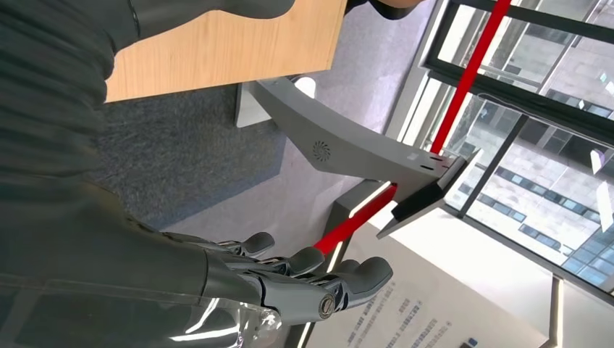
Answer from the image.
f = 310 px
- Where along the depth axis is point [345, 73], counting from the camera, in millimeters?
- 2464 mm, roughly.
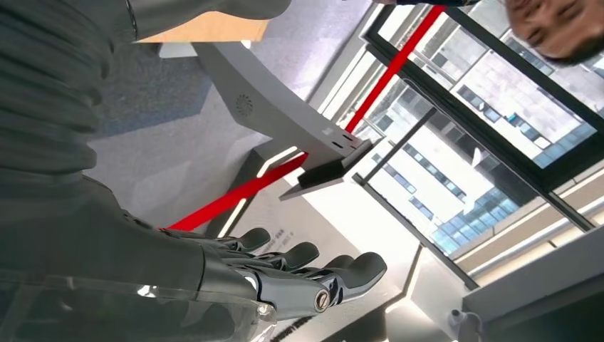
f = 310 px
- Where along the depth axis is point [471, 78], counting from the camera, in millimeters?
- 3802 mm, roughly.
